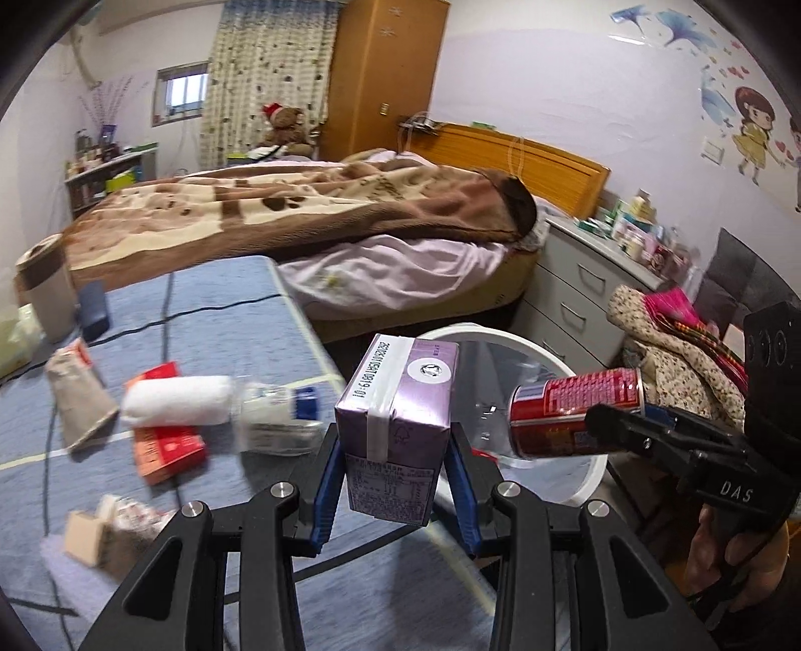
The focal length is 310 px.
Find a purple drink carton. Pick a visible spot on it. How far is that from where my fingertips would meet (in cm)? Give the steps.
Where the fingertips would meet: pixel (396, 431), depth ≈ 13.1 cm
Purple drink carton: pixel (396, 426), depth ≈ 9.5 cm
Forward = object depth - fingertip depth = 9.5 - 13.1 = -3.6 cm
Right of the fingertips ≈ 0.0 cm
Down from the fingertips ≈ -1.1 cm
Straight-line distance = √(forward² + right² + down²) = √((-3.6)² + 0.0² + (-1.1)²) = 3.8 cm
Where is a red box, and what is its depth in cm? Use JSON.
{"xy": [170, 451], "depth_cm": 17.5}
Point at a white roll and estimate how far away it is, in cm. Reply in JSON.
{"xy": [175, 401], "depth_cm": 18.7}
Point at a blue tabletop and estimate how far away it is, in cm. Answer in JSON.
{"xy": [216, 321], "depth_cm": 31.2}
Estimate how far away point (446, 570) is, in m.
0.167
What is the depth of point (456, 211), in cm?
84.9
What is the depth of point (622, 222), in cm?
80.6
